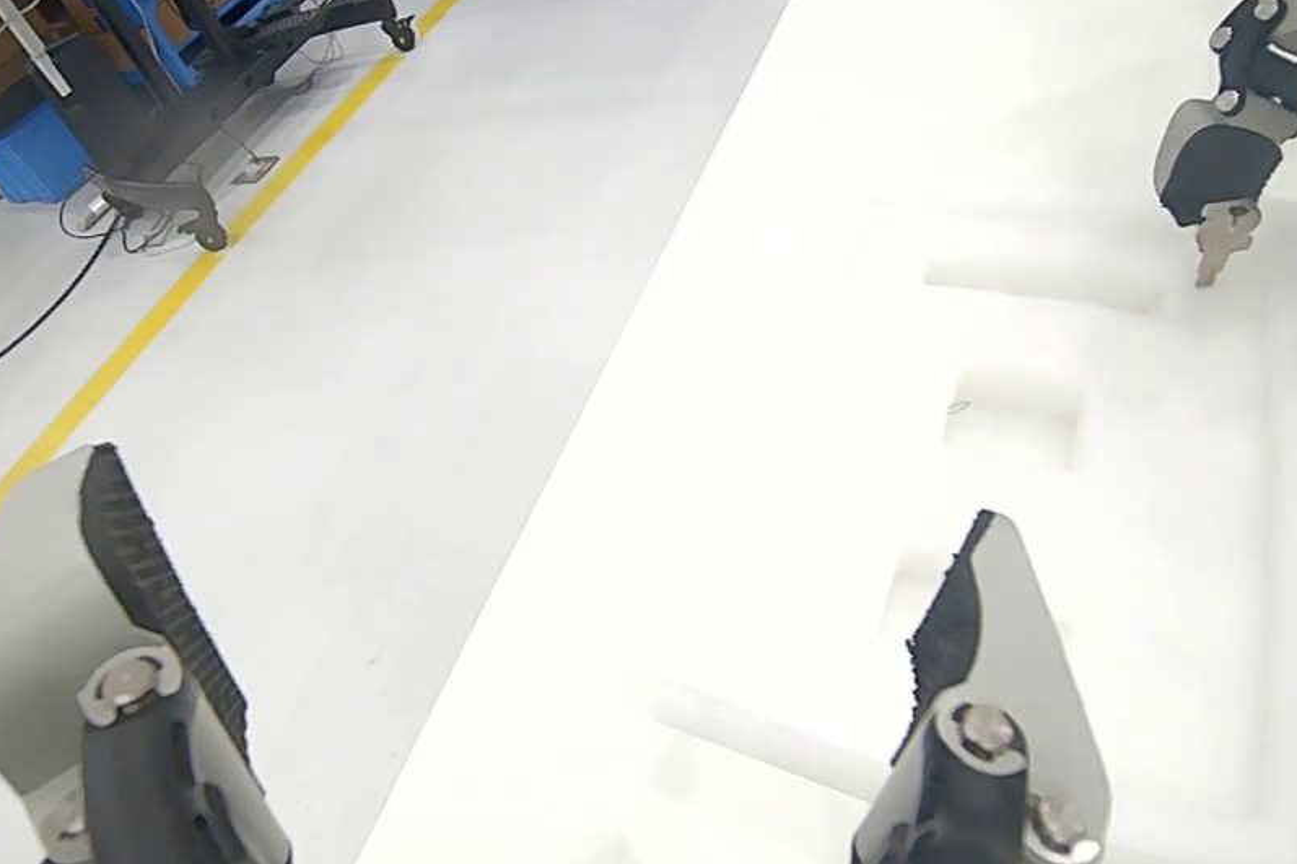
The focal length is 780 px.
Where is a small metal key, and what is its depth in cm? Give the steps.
Location: (1227, 220)
Edge pixels: (1203, 287), (1238, 201)
Span in the image = √((1238 − 1203)² + (287 − 201)²) = 93 px
Actual span ≈ 3.7 cm
Depth = focal length × actual span ÷ span in the image = 780 × 3.7 ÷ 93 = 31.0 cm
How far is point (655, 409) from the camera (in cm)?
38.5
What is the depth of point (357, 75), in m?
2.422
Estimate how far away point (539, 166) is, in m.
1.773
